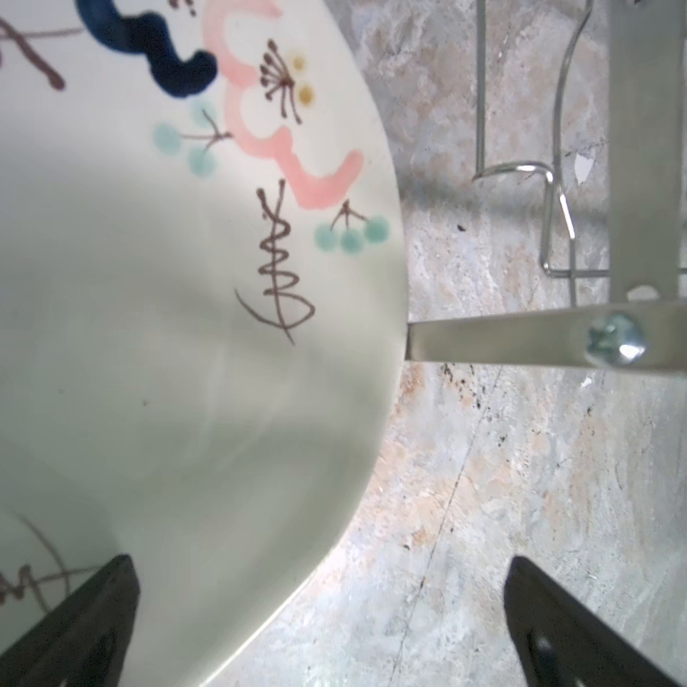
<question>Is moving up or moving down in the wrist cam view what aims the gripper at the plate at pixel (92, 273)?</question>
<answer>Up.</answer>
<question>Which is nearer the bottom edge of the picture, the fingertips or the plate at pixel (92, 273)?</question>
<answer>The fingertips.</answer>
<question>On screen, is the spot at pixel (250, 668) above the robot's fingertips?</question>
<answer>No.</answer>
